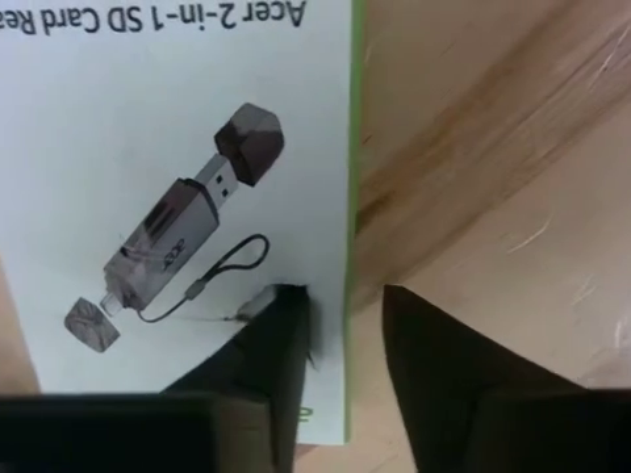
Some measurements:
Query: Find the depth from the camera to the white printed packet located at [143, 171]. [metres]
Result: 0.100 metres
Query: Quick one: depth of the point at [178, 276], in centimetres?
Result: 10.9 centimetres
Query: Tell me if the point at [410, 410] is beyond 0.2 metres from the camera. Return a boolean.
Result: false
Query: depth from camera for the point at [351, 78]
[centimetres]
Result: 8.8 centimetres
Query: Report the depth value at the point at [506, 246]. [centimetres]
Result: 9.9 centimetres
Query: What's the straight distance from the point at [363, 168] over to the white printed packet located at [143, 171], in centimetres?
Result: 5.1 centimetres
